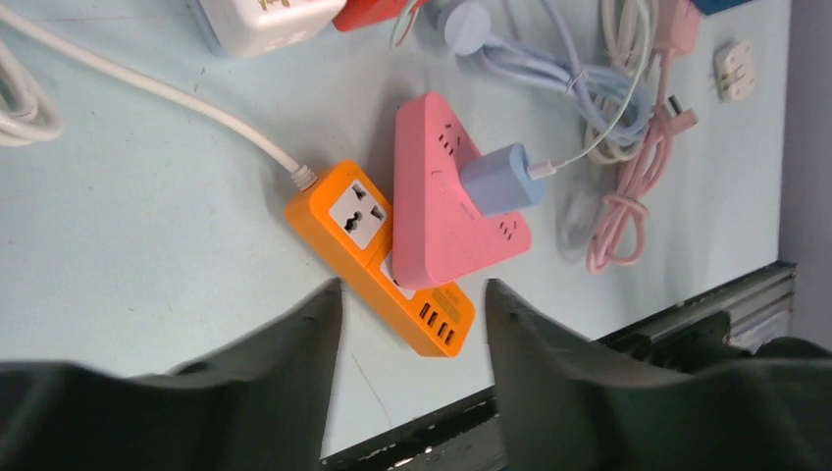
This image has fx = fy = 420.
Operator: Which gripper side, left or right, should face the light-blue plug for a sideways push, as the camera sees it?
1: left
2: right
Robot: 2
Operator: If this image were mirrored left-to-right, would the orange power strip at 355,218 then be to the left or right of the light-blue plug?
1: left
2: right
Robot: 2
